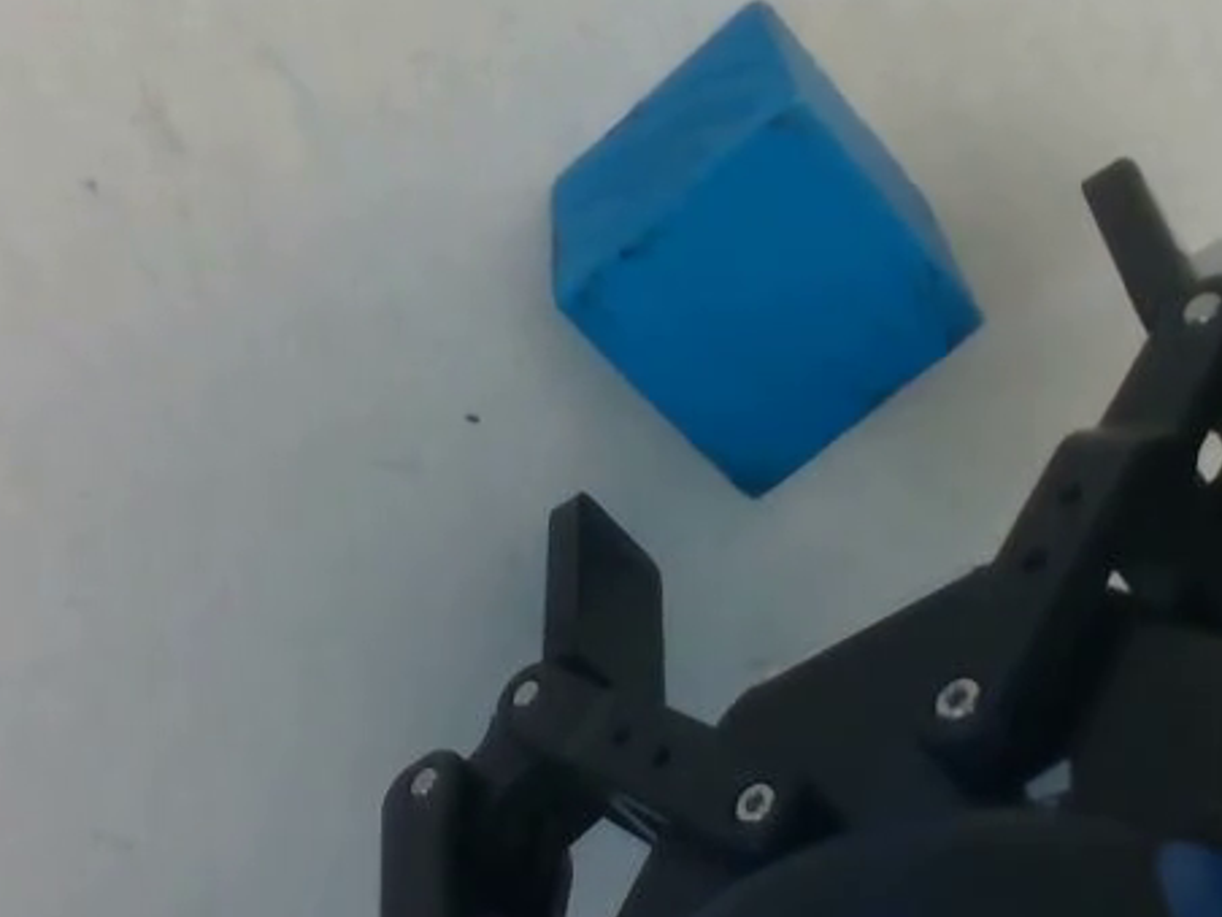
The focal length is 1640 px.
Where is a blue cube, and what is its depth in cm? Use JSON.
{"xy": [763, 242], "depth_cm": 24.9}
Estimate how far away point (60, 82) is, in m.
0.278
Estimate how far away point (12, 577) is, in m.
0.334
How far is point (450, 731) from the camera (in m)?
0.364
